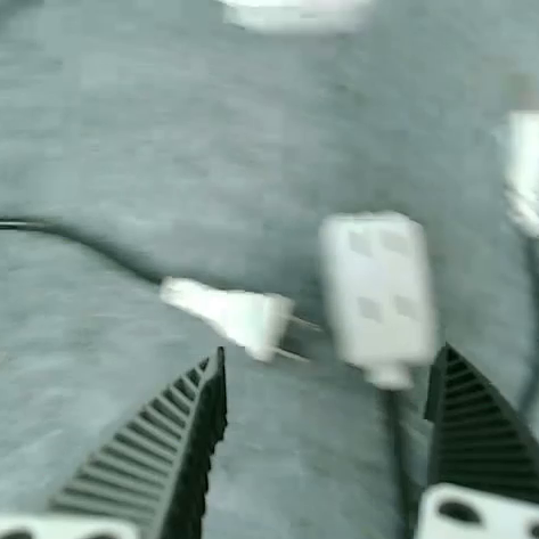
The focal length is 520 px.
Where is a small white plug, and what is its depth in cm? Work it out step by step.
Location: (536, 136)
Endpoints: (530, 235), (537, 111)
Size in the image = sqrt((537 - 530)^2 + (235 - 111)^2) = 124 px
Actual size ≈ 4.1 cm
Distance = focal length * actual size / size in the image = 520 * 4.1 / 124 = 17.2 cm
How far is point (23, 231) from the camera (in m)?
0.166
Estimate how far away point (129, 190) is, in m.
0.167
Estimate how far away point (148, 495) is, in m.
0.079
